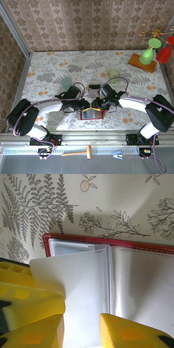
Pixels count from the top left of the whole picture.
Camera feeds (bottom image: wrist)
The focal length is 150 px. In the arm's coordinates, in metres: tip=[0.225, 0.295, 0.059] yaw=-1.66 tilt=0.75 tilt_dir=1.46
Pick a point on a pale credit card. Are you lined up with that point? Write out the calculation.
Pale credit card: at (72, 288)
Going straight down, the gripper lands at: (114, 293)
Error right in the picture ≈ -0.024 m
Error up in the picture ≈ 0.007 m
Picture right, in the arm's axes = (cos(yaw), sin(yaw)) = (cos(-1.66), sin(-1.66)) = (-0.089, -0.996)
Picture up, in the arm's axes = (-sin(yaw), cos(yaw)) = (0.996, -0.089)
Move = error right × picture right + error up × picture up = -0.024 × (-0.089, -0.996) + 0.007 × (0.996, -0.089) = (0.009, 0.023) m
Target = tip + move = (0.225, 0.295) + (0.009, 0.023) = (0.234, 0.318) m
Distance to move = √(0.009² + 0.023²) = 0.025 m
Lined up (within 0.02 m)? 0.025 ≥ 0.02, so no
